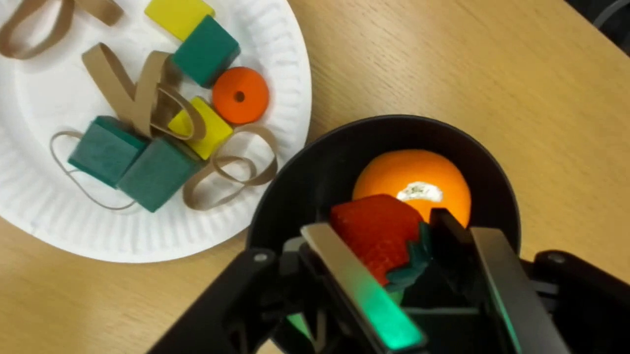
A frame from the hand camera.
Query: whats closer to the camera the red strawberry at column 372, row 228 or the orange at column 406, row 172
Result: The red strawberry is closest.
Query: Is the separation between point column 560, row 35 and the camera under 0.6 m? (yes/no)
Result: Yes
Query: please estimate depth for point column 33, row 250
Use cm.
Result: It's roughly 25.0 cm from the lens.
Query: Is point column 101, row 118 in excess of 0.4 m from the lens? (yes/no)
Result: No
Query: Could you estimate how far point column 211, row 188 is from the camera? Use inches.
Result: Depth: 10.1 in.
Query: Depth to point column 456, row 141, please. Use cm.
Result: 20.9 cm.
